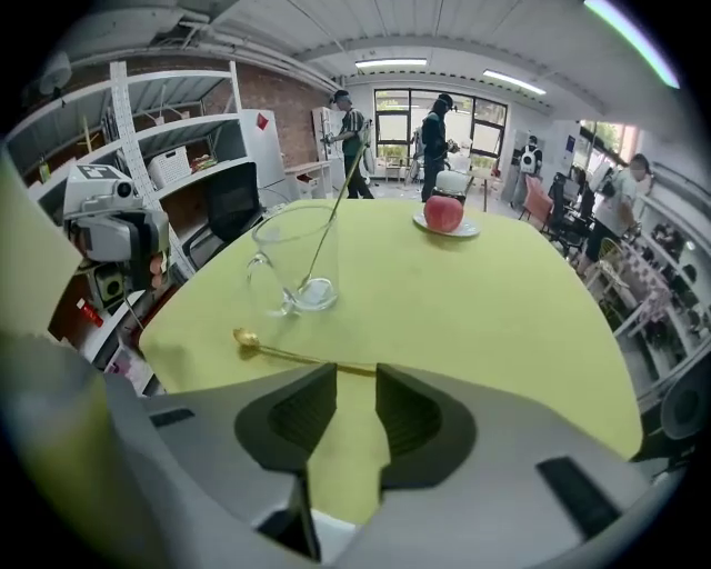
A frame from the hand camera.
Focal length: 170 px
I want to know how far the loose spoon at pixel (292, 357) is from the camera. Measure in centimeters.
15.2
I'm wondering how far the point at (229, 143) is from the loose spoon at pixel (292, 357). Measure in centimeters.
208.3
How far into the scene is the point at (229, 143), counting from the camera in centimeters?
113.4
